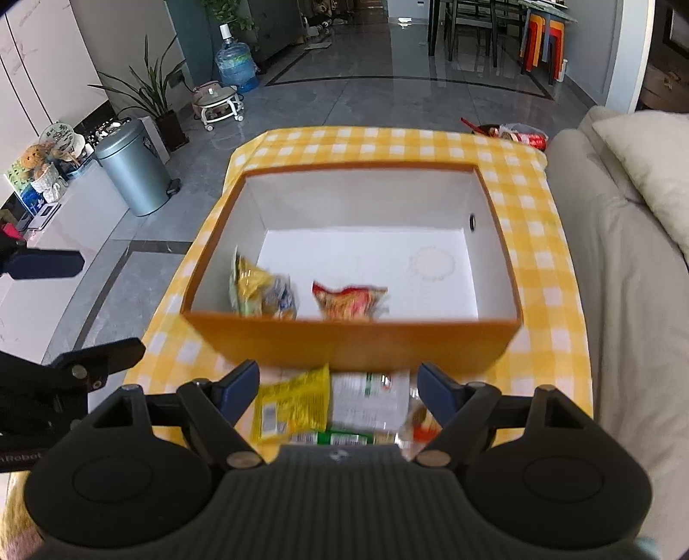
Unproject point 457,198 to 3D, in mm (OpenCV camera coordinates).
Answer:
(151, -118, 382)

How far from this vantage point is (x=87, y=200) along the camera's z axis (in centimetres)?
107.2

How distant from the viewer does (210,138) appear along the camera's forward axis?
5.239ft

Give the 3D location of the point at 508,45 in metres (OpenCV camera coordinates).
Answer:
(1.898, -2.760, 2.462)

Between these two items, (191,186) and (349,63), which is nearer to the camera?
(191,186)

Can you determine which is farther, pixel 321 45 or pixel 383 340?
pixel 321 45

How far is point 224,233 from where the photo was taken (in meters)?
0.35

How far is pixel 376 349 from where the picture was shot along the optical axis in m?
0.27

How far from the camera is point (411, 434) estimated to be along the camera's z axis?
27.6cm

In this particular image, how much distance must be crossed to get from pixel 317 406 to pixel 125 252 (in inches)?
49.34

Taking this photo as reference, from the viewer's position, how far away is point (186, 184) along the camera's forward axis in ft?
4.39

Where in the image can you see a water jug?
(235, 65)

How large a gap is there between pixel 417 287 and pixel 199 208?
111.2cm

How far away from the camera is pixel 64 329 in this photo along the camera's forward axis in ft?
3.12

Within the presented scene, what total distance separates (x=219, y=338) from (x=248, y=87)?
2.33 meters

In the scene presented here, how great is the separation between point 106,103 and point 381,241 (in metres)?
1.80

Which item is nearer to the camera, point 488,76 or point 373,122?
point 373,122

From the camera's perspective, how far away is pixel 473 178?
34.7 centimetres
